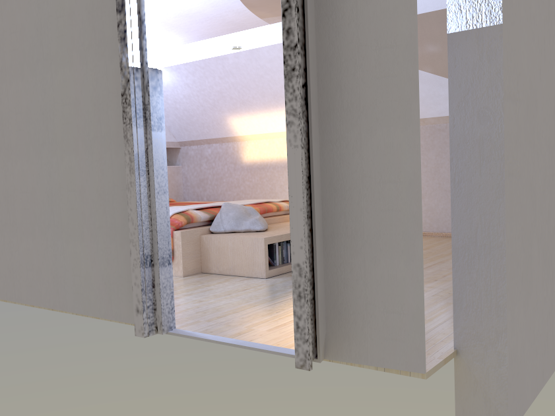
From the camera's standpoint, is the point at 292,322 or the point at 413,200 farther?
the point at 292,322

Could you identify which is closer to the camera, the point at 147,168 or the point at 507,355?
the point at 507,355

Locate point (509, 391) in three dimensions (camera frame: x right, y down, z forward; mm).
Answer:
(940, 743, 2393)

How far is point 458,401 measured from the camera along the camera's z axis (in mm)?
2492

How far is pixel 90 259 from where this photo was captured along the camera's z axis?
333 centimetres

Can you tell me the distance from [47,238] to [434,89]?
13.8ft

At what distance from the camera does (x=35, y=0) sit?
3460 millimetres

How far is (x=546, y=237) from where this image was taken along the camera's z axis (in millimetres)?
2944

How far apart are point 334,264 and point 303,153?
1.56ft

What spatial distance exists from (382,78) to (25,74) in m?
2.40

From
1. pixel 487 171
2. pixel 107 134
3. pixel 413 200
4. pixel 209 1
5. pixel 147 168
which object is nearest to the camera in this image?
pixel 413 200

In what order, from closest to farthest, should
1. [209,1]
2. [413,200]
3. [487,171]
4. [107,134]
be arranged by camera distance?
[413,200]
[487,171]
[107,134]
[209,1]

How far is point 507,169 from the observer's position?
2.35m

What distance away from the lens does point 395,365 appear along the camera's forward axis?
2.26 meters

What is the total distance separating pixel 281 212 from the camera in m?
5.82

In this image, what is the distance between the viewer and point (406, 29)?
2.14 m

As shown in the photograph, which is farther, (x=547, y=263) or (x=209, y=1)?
(x=209, y=1)

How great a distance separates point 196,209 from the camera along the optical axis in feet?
16.6

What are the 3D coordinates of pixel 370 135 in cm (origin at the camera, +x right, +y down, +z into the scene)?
(36, -28, 226)

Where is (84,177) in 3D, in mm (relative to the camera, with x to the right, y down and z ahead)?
(-1103, -177, 3308)

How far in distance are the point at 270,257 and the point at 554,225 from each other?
83.5 inches

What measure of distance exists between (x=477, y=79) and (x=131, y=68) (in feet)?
5.11

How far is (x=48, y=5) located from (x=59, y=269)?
156 cm
